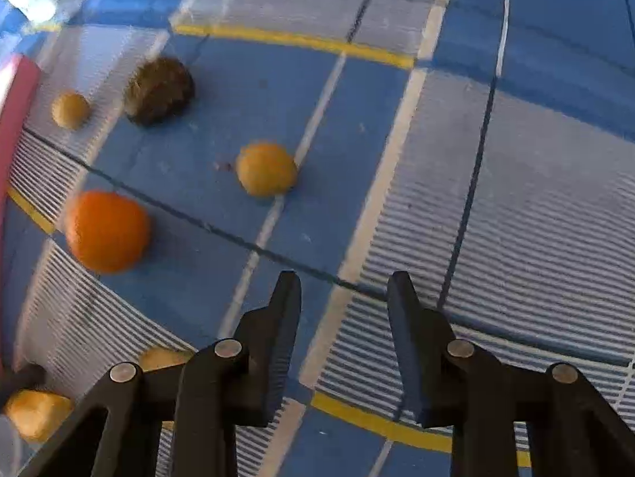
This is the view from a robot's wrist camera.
**Question:** Splitting the image down the middle and listing items per half, on which half's list, left or right, does the orange at 106,225 not appear?
**Answer:** Right.

**Question:** Tap the small round fruit at 265,170 on its side nearest the orange at 106,225. Does it scoot right or left as the camera sees it?
**Answer:** Right.

**Question:** If the dark wrinkled fruit at 160,90 is struck on the side facing toward the small round fruit at 265,170, which way does it get knocked from the camera's view, left or right?
**Answer:** Left.

